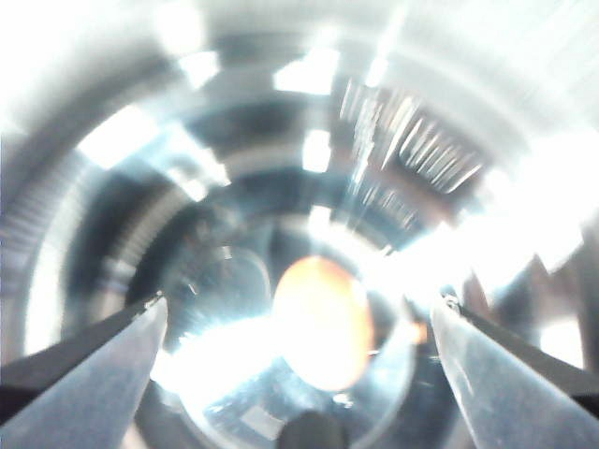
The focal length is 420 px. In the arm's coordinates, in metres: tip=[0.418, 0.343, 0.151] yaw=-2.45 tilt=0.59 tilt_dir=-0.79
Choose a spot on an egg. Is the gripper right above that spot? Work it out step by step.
Egg: pixel (343, 331)
Where the gripper would land: (316, 309)
Offset right in the picture ≈ 0.016 m
Offset up in the picture ≈ -0.012 m
Picture right, in the arm's axes = (cos(yaw), sin(yaw)) = (cos(-2.45), sin(-2.45)) = (-0.770, -0.638)
Picture up, in the arm's axes = (-sin(yaw), cos(yaw)) = (0.638, -0.770)
Move = offset right * picture right + offset up * picture up = 0.016 * (-0.770, -0.638) + (-0.012) * (0.638, -0.770) = (-0.020, -0.001) m
Goal = tip + move = (0.418, 0.343) + (-0.020, -0.001) = (0.398, 0.342) m
Distance to move = sqrt((-0.020)^2 + (-0.001)^2) = 0.02002 m
Lined up (within 0.02 m)? 0.02002 >= 0.02, so no
